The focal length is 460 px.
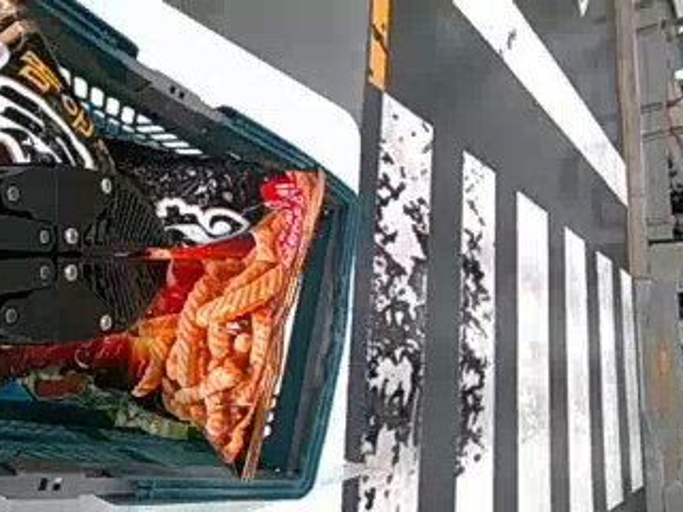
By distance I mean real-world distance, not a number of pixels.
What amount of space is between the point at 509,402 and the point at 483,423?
0.344 meters

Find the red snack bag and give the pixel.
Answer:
[223, 329]

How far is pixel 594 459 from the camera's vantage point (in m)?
3.875

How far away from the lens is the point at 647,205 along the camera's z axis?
5.954 metres

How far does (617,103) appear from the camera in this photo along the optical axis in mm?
5708

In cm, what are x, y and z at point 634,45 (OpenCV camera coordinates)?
(363.4, -262.2, 598.1)

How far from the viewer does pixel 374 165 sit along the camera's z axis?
1.914m

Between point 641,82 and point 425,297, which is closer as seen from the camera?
point 425,297

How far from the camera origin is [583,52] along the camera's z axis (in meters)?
4.714

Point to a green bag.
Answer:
(120,410)

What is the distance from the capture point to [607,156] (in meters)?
5.061

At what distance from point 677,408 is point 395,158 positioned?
6.308 metres

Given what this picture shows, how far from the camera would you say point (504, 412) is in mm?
2657

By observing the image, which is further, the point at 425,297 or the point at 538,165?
the point at 538,165

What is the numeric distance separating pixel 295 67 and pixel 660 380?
6.140 metres

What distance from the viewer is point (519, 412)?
2824mm

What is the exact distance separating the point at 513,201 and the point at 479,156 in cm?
49.6

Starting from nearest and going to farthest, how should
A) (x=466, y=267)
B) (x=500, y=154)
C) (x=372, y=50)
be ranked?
(x=372, y=50) < (x=466, y=267) < (x=500, y=154)

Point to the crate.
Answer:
(325,393)

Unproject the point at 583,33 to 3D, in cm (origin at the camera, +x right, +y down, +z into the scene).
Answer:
(241.5, -224.0, 478.0)

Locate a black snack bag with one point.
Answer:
(37, 114)
